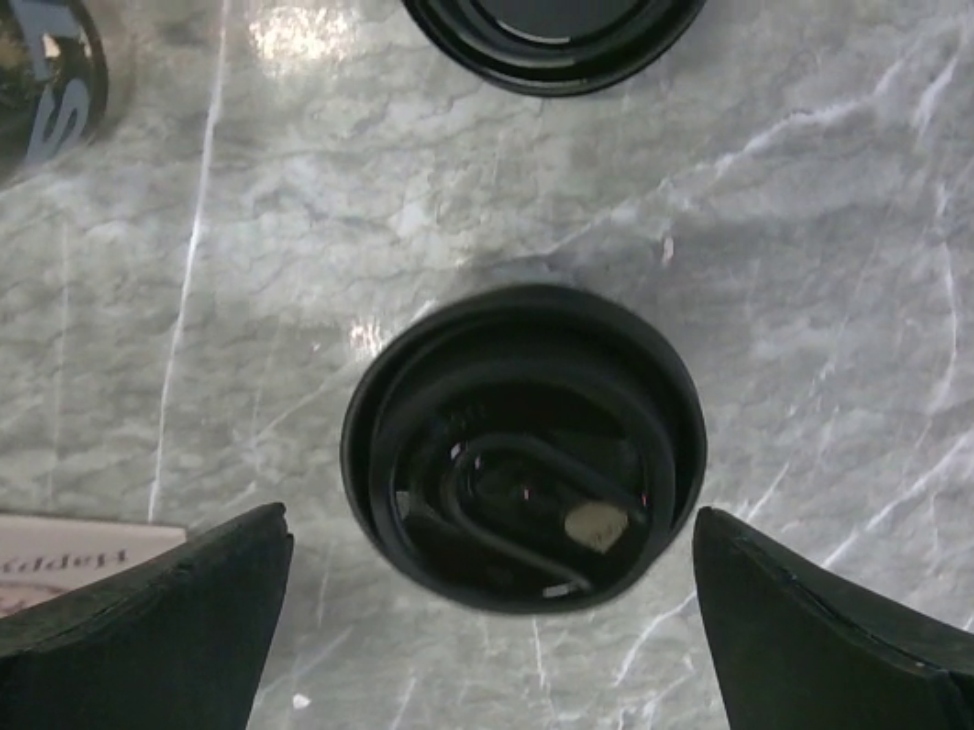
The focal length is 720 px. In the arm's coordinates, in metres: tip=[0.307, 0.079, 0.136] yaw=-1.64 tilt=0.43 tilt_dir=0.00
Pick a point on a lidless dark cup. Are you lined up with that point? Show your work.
Lidless dark cup: at (19, 81)
Where the gripper would land: (492, 482)
Offset right in the image: about -0.112 m
Offset up in the image: about 0.084 m
Image right, in the arm's axes = (cos(yaw), sin(yaw)) = (cos(-1.64), sin(-1.64)) = (-0.069, -0.998)
Image up, in the arm's axes = (-sin(yaw), cos(yaw)) = (0.998, -0.069)
Move = offset right * image right + offset up * image up = -0.112 * (-0.069, -0.998) + 0.084 * (0.998, -0.069) = (0.092, 0.106) m
Target = tip + move = (0.307, 0.079) + (0.092, 0.106) = (0.399, 0.185) m
Distance to move = sqrt(0.092^2 + 0.106^2) = 0.140 m
Lined up (within 0.02 m)? 0.140 >= 0.02, so no
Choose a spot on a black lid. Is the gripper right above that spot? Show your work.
Black lid: at (532, 46)
Where the gripper would land: (492, 482)
Offset right in the image: about 0.008 m
Offset up in the image: about 0.093 m
Image right, in the arm's axes = (cos(yaw), sin(yaw)) = (cos(-1.64), sin(-1.64)) = (-0.069, -0.998)
Image up, in the arm's axes = (-sin(yaw), cos(yaw)) = (0.998, -0.069)
Move = offset right * image right + offset up * image up = 0.008 * (-0.069, -0.998) + 0.093 * (0.998, -0.069) = (0.092, -0.014) m
Target = tip + move = (0.307, 0.079) + (0.092, -0.014) = (0.399, 0.065) m
Distance to move = sqrt(0.092^2 + (-0.014)^2) = 0.093 m
Lined up (within 0.02 m)? 0.093 >= 0.02, so no
